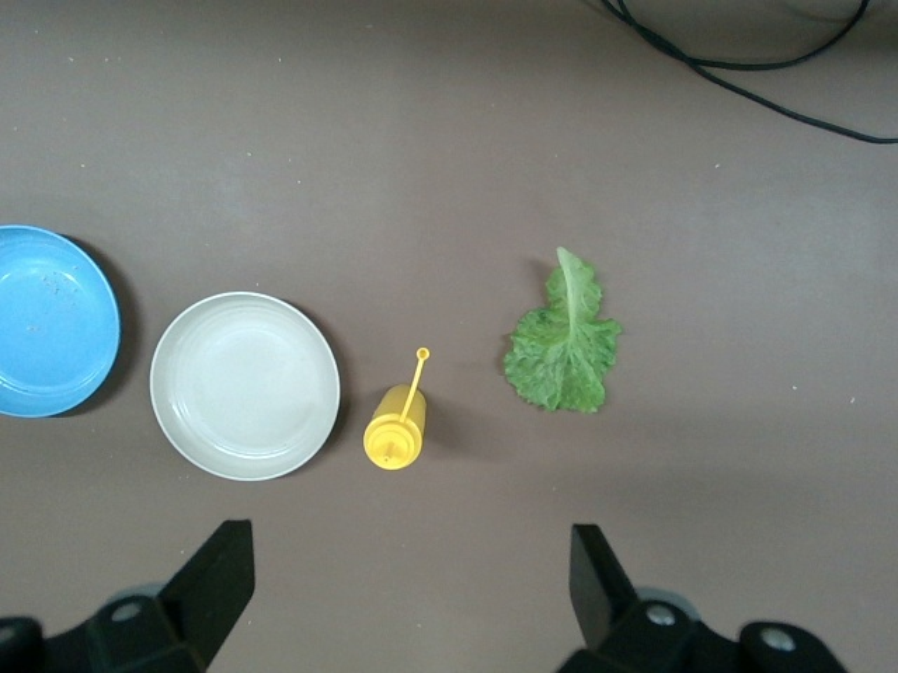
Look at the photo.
Input: Suppose the picture were reflected as in a mirror. Where would the gripper sit relative to the lettuce leaf, left or right?
[A] right
[B] left
Output: [A] right
Input: Suppose the frame were flipped horizontally; would the lettuce leaf then be rightward of the yellow squeeze bottle near (394, 433)?
[A] no
[B] yes
Output: [A] no
